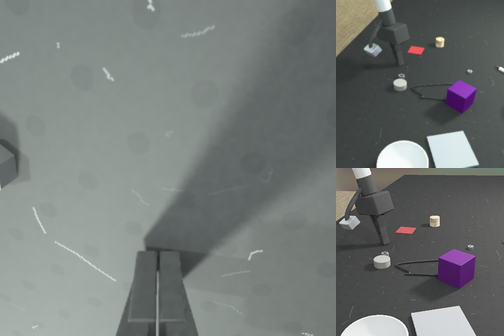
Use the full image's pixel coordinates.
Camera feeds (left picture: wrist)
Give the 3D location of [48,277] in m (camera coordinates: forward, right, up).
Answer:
(0.137, -0.067, -0.061)

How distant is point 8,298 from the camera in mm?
155

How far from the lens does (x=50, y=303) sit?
0.489 feet

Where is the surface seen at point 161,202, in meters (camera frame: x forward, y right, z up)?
(0.100, -0.003, -0.014)

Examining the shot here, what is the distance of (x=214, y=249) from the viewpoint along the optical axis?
0.107 metres

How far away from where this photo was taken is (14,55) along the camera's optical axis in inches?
3.24

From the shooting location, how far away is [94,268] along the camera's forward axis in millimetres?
127

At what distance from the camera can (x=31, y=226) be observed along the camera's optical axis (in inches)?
4.73

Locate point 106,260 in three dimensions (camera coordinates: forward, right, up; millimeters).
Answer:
(122, -31, -46)

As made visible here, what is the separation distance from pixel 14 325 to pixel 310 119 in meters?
0.216

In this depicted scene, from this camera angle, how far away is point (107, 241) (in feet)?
0.381

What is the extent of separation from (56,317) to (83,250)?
0.070 m

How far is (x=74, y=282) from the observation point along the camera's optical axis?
0.135 m

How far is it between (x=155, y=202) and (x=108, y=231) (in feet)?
0.097

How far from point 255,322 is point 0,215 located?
0.137m

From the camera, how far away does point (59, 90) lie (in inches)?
3.37
